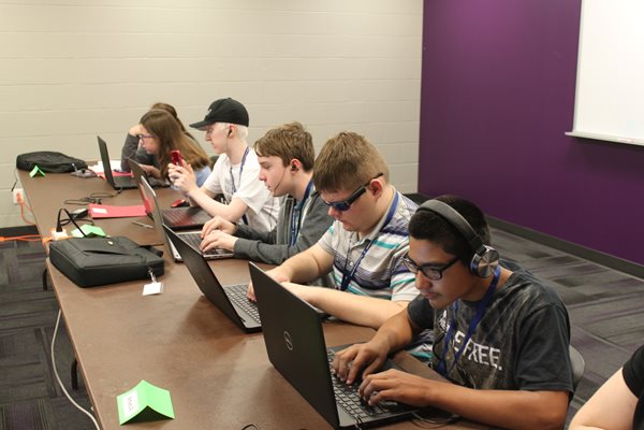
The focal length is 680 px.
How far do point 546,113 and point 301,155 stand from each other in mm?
3154

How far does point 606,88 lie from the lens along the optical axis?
14.7 feet

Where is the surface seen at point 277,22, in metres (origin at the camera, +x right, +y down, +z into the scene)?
(-0.39, -1.69, 5.97)

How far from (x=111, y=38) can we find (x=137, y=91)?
0.47 metres

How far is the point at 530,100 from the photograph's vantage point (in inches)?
204

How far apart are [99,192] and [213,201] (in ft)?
3.17

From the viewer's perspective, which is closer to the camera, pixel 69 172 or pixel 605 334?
pixel 605 334

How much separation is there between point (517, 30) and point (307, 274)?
12.4ft

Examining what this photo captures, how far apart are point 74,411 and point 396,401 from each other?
1.91 metres

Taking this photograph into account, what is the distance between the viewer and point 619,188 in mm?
4523

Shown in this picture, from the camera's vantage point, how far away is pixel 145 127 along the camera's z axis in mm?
3961

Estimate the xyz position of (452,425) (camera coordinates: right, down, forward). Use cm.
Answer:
(26, 42, 136)

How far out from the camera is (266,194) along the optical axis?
309cm

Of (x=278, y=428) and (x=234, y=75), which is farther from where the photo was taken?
(x=234, y=75)

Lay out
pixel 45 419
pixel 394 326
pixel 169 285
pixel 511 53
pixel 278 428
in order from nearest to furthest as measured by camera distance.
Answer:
pixel 278 428
pixel 394 326
pixel 169 285
pixel 45 419
pixel 511 53

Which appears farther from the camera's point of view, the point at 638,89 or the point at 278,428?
the point at 638,89

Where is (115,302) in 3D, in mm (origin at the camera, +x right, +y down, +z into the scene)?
(-628, 266, 2068)

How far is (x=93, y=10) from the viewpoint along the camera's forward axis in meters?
5.40

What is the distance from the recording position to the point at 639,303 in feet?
13.0

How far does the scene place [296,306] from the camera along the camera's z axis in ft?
4.24

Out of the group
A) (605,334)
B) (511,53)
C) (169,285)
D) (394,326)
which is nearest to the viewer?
(394,326)

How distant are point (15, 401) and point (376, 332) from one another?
191 cm

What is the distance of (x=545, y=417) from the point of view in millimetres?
1318
